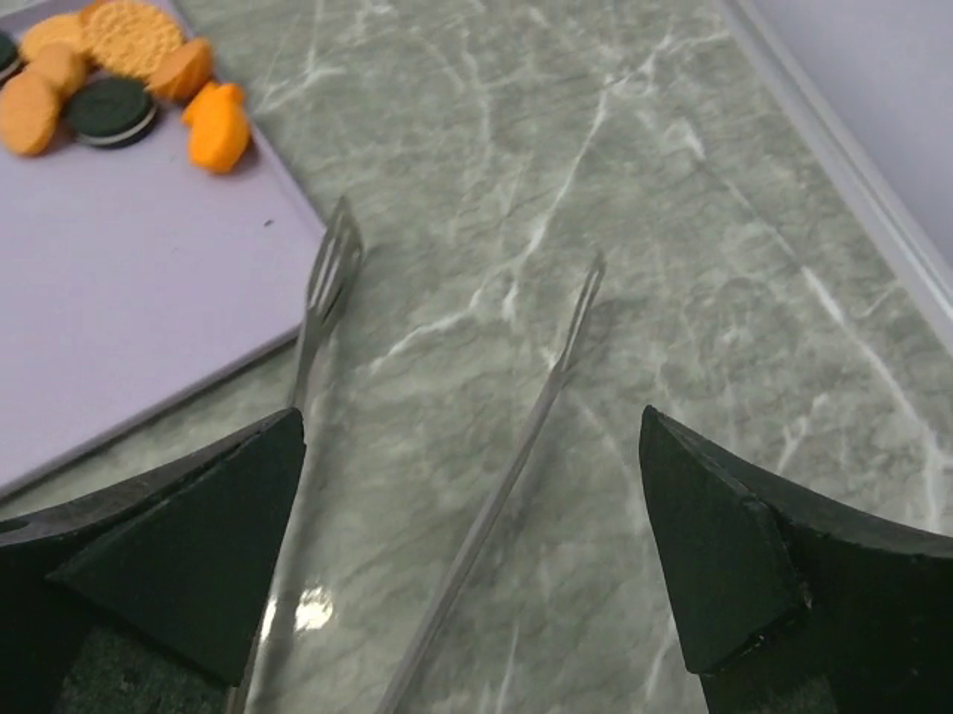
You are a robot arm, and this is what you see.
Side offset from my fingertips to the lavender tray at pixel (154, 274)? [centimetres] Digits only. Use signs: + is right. -15.2
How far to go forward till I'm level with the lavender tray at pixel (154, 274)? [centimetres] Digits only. 12.1
